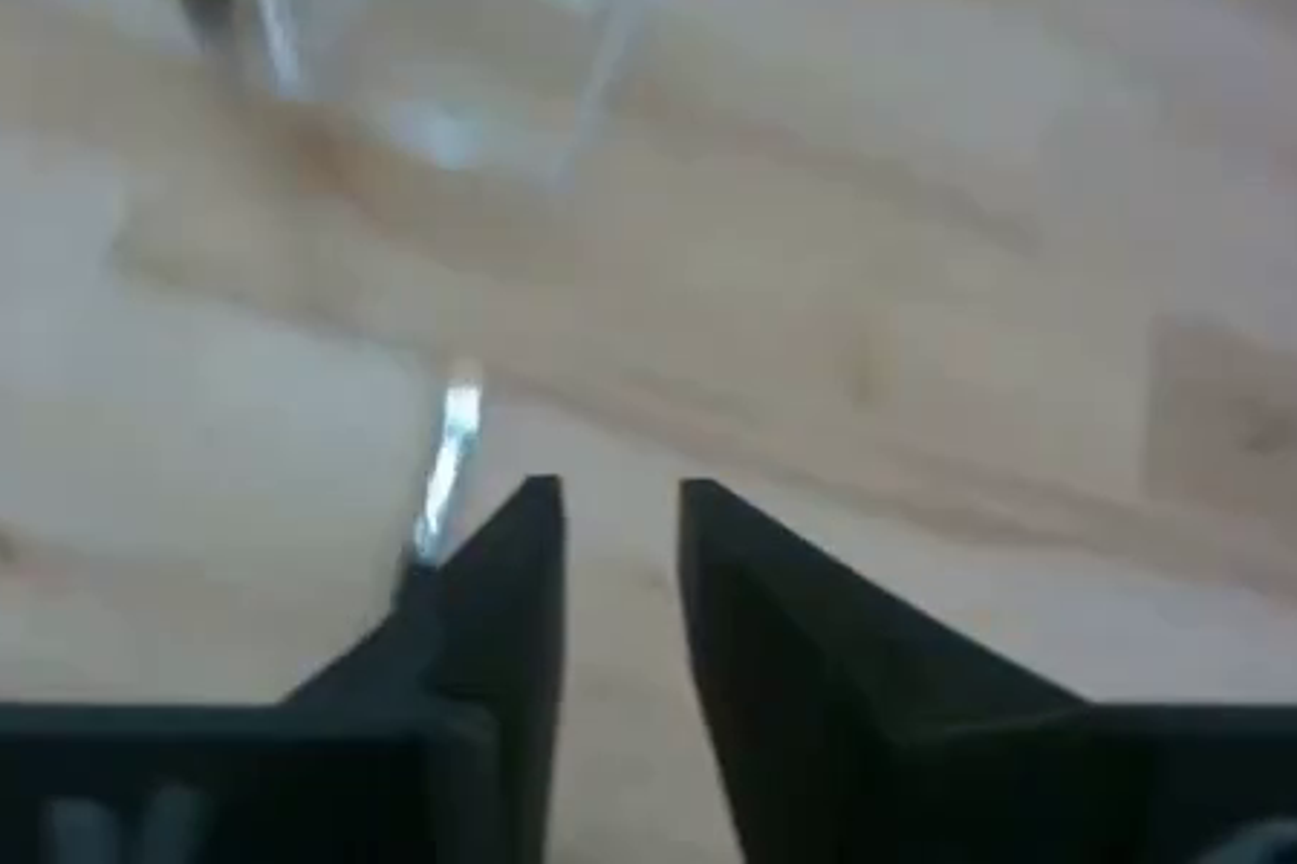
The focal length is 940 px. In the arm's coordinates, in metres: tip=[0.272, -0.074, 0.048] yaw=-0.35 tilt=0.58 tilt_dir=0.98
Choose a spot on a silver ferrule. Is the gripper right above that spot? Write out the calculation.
Silver ferrule: pixel (446, 466)
Spot straight below the gripper: (531, 519)
Gap right in the image ≈ -0.016 m
Gap up in the image ≈ 0.010 m
Image right, in the arm's axes = (cos(yaw), sin(yaw)) = (cos(-0.35), sin(-0.35)) = (0.939, -0.343)
Image up, in the arm's axes = (-sin(yaw), cos(yaw)) = (0.343, 0.939)
Move = gap right · image right + gap up · image up = -0.016 · (0.939, -0.343) + 0.010 · (0.343, 0.939) = (-0.012, 0.015) m
New position = tip + move = (0.272, -0.074) + (-0.012, 0.015) = (0.260, -0.059) m
Distance to move = √((-0.012)² + 0.015²) = 0.019 m
Lined up (within 0.02 m)? 0.019 < 0.02, so yes
